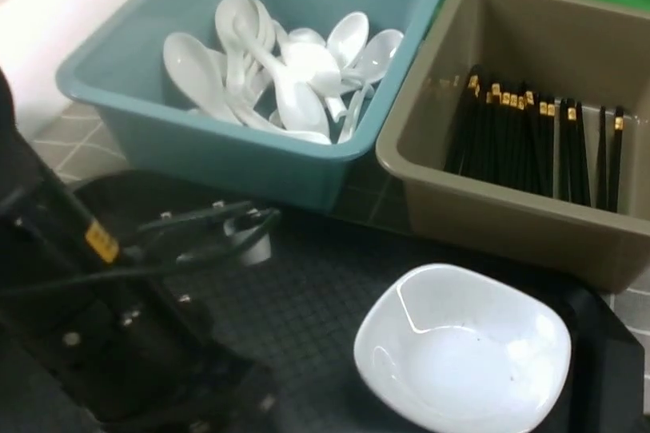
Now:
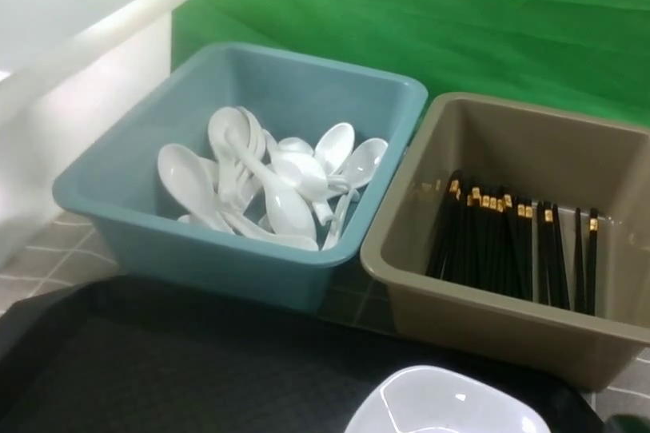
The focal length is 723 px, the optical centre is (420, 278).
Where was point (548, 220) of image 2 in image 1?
[571, 118]
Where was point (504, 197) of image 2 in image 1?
[526, 94]
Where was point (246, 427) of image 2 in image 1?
[261, 323]
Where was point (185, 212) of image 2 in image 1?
[193, 105]
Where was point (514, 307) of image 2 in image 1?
[534, 203]
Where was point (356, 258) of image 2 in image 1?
[371, 153]
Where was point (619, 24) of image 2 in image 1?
out of view
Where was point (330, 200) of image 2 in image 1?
[344, 96]
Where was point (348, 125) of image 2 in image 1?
[362, 15]
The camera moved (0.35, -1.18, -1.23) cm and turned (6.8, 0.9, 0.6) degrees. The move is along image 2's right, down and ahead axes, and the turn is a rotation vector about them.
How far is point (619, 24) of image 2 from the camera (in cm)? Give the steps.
Match in image 1: out of view, so can't triangulate
Depth ≈ 65.5 cm
